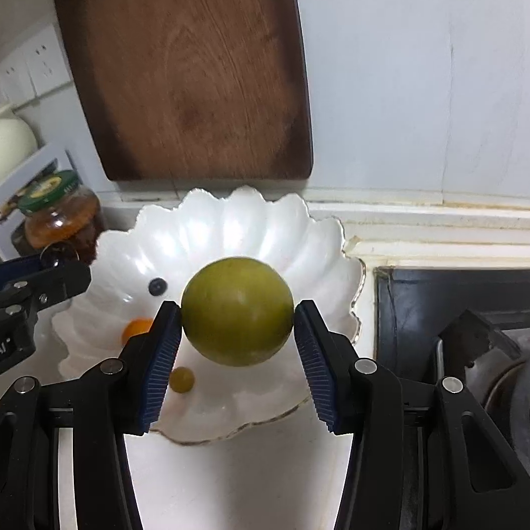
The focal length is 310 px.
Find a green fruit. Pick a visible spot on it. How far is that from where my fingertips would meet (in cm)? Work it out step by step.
Where the fingertips would meet: pixel (239, 308), depth ≈ 12.9 cm
Green fruit: pixel (237, 305), depth ≈ 10.8 cm
Forward = object depth − fingertip depth = 10.8 − 12.9 = -2.1 cm
Right of the fingertips ≈ -0.1 cm
Down from the fingertips ≈ -0.7 cm
Distance = √(forward² + right² + down²) = √((-2.1)² + (-0.1)² + (-0.7)²) = 2.2 cm
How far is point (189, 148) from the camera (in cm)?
32.1
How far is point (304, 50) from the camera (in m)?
0.23
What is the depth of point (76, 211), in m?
0.31
